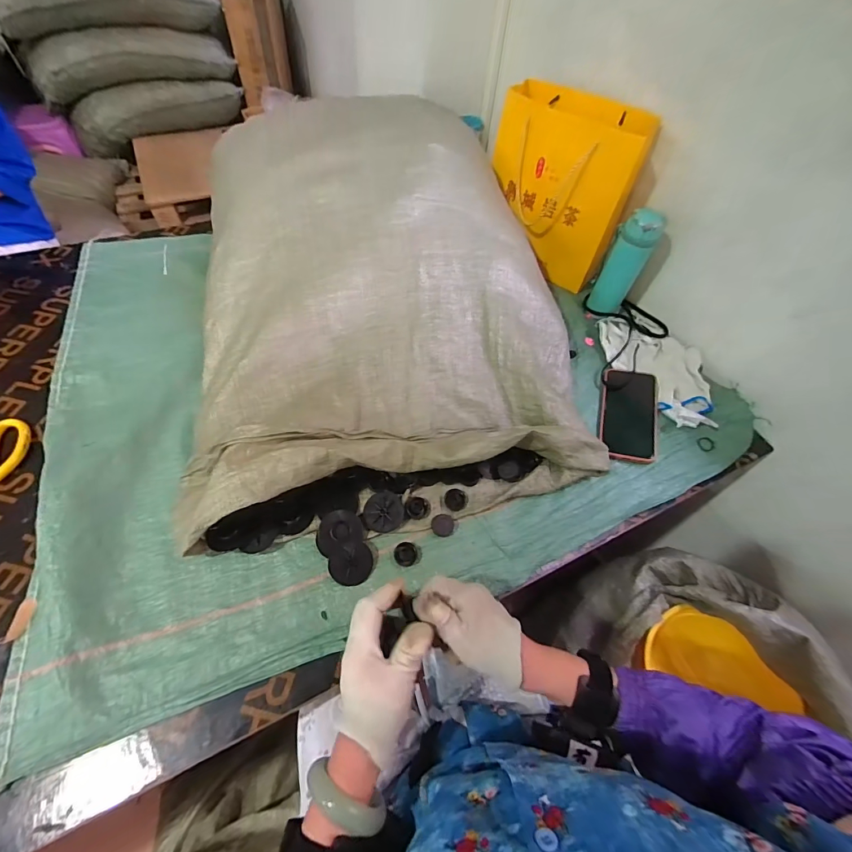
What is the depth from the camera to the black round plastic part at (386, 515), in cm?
49.7
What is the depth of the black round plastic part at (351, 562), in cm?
46.9
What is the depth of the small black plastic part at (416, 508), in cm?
50.7
